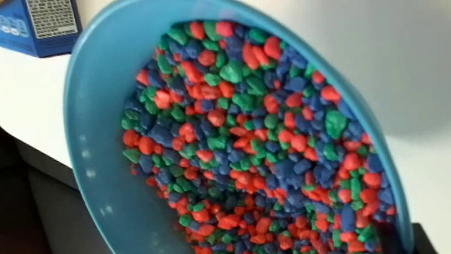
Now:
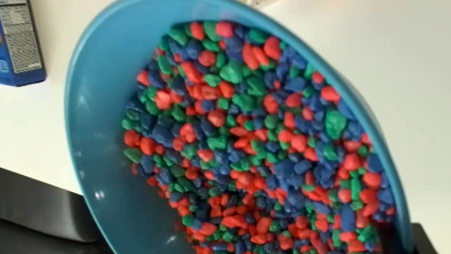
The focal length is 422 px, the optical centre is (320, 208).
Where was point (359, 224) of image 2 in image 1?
moved
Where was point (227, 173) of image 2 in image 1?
moved
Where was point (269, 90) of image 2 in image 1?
moved
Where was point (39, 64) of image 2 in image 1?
[75, 28]
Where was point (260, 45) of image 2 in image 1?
moved
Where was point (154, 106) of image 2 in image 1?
moved
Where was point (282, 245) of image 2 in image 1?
moved
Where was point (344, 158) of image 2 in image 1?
moved
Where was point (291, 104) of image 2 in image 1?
moved
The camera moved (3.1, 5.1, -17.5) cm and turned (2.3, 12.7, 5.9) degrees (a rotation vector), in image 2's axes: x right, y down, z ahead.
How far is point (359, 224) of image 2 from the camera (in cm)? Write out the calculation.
Same point in image 1: it moved, so can't triangulate
Depth by eye ~ 18.1 cm
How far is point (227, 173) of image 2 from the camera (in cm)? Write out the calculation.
Same point in image 1: it moved, so can't triangulate
Depth by eye ~ 20.6 cm
